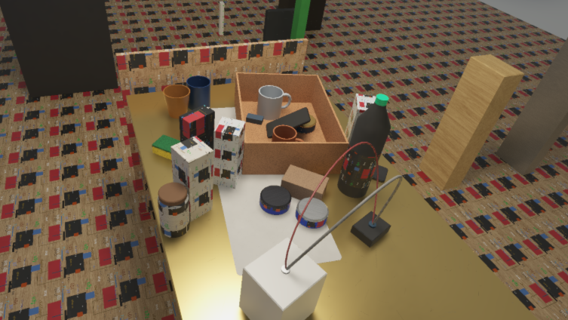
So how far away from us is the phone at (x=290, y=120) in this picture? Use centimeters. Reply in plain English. Measured from the camera, the phone at (x=290, y=120) is 128 cm away.
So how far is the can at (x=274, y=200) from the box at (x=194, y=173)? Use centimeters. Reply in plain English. Straight-line distance, the can at (x=274, y=200) to the box at (x=194, y=173): 24 cm.
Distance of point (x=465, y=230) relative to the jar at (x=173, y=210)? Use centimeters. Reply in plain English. Between the jar at (x=173, y=210) and point (x=465, y=230), the distance is 171 cm.
